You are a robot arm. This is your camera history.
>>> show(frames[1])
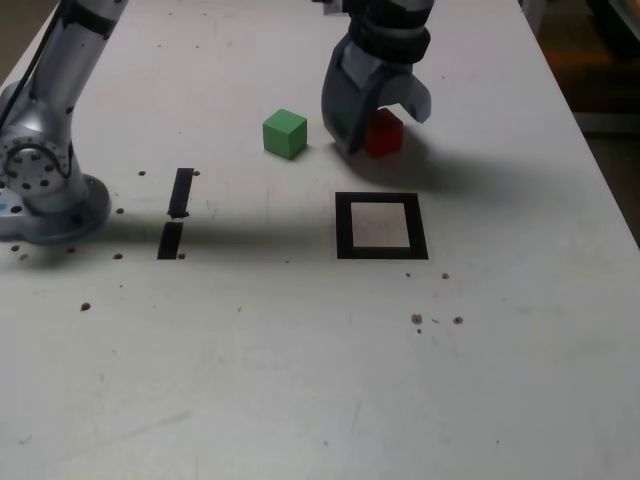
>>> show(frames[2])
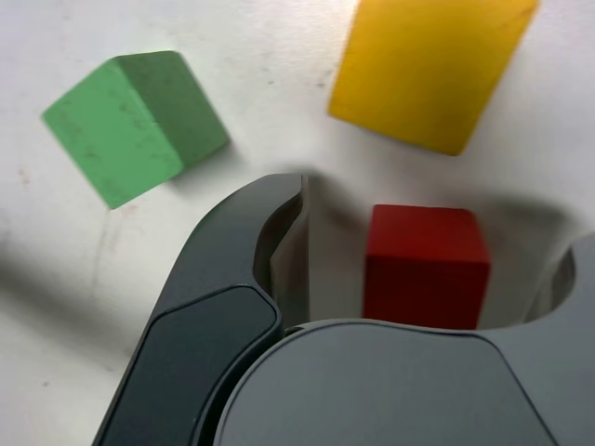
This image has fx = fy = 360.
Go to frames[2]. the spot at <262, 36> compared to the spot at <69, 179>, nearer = spot at <262, 36>
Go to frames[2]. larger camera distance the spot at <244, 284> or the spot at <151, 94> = spot at <151, 94>
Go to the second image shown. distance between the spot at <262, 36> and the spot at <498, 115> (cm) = 8.7
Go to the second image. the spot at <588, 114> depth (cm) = 11.4
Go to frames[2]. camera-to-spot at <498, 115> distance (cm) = 12.1
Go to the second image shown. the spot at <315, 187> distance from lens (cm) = 15.4
